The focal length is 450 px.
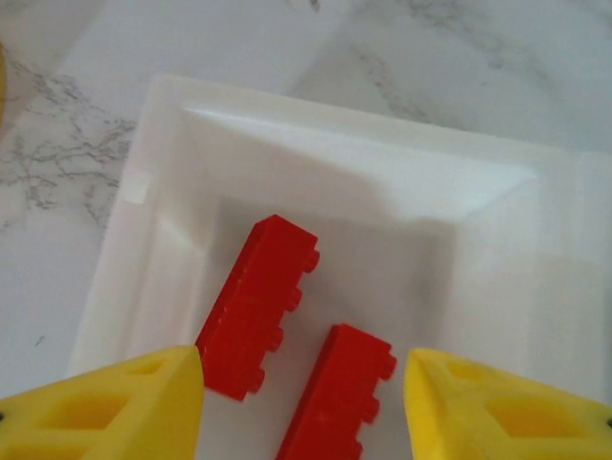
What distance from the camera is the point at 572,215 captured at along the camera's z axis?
122mm

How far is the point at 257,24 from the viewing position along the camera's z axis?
0.219m

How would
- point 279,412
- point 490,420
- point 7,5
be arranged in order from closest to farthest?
point 490,420, point 279,412, point 7,5

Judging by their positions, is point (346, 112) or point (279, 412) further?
point (279, 412)

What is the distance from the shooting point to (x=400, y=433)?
7.04 inches

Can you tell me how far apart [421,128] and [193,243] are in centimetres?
9.3

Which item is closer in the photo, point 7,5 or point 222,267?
point 222,267

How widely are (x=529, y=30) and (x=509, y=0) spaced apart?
1.9 centimetres

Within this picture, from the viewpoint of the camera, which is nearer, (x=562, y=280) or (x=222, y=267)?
(x=562, y=280)

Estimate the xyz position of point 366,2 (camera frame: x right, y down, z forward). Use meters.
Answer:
(0.031, -0.115, 0.225)

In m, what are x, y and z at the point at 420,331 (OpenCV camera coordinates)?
(0.048, 0.043, 0.188)

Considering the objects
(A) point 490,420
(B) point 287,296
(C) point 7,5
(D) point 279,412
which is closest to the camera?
(A) point 490,420

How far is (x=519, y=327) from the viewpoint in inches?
4.66

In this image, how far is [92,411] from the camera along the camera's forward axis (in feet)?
0.236

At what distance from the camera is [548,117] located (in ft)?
0.708

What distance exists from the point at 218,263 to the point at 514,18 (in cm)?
19.2

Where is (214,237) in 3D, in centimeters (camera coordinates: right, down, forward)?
(-3.9, 0.3, 19.1)

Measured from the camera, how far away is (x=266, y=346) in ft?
0.501

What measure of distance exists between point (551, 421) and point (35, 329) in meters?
0.189

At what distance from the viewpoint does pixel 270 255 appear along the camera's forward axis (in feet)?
0.520

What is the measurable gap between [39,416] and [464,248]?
0.482 feet

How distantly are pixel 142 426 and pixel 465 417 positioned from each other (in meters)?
0.047

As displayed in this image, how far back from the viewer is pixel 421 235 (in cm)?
19.2
